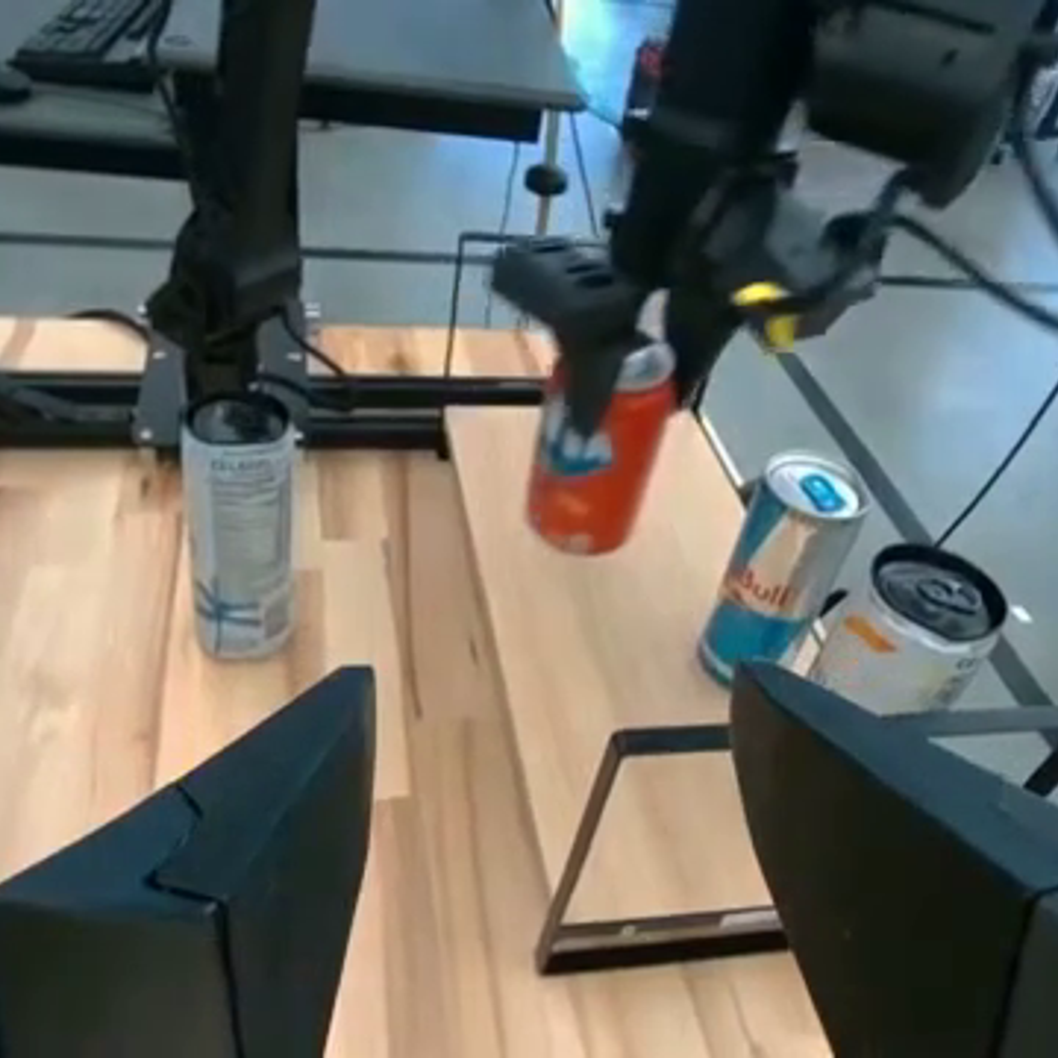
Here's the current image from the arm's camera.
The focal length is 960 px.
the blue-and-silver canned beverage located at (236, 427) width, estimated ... 0.056m
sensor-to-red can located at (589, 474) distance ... 0.497m
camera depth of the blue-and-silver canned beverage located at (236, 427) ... 0.486m
